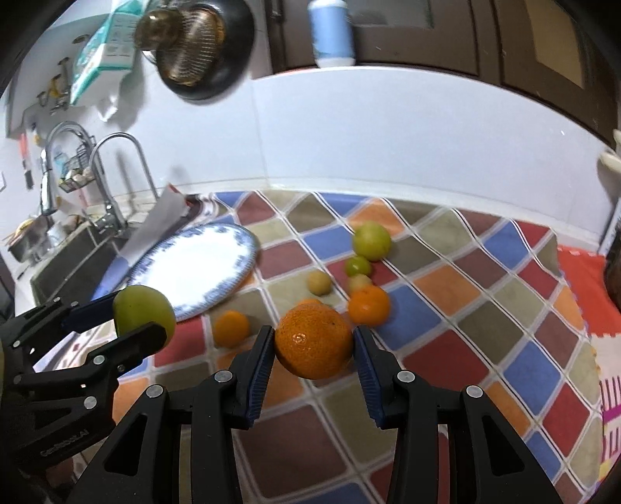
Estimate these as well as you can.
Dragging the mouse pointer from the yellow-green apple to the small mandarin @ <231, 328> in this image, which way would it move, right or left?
Left
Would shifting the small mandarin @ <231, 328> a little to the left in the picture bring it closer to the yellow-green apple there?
No
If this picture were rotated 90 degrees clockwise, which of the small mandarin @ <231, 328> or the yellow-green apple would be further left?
The small mandarin
